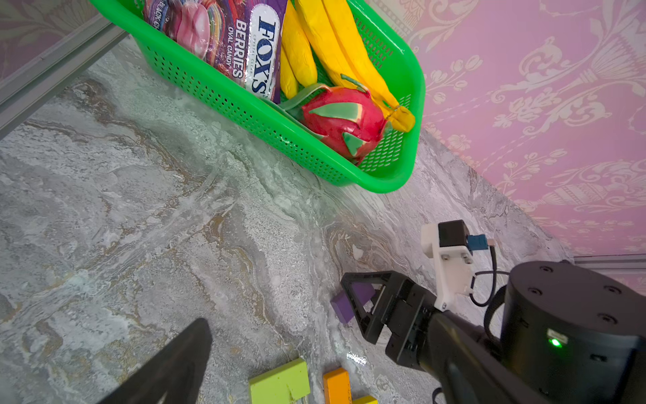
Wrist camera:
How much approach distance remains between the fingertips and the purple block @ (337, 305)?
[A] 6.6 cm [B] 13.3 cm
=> [B] 13.3 cm
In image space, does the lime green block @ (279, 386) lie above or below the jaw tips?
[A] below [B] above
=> [A] below
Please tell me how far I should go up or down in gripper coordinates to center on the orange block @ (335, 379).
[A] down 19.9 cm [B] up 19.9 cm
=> [A] down 19.9 cm
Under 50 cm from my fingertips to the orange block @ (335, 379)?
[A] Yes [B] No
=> [A] Yes
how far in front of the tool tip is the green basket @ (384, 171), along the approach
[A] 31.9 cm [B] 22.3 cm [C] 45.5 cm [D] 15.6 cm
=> [B] 22.3 cm
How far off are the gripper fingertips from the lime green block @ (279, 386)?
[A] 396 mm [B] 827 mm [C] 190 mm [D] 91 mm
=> [C] 190 mm
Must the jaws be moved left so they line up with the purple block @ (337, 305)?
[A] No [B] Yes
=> [A] No
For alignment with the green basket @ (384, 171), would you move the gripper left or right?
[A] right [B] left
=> [A] right
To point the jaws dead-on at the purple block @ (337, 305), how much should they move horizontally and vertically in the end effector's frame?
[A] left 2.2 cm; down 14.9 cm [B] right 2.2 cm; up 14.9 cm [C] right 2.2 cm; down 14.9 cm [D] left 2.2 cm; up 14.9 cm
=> [C] right 2.2 cm; down 14.9 cm
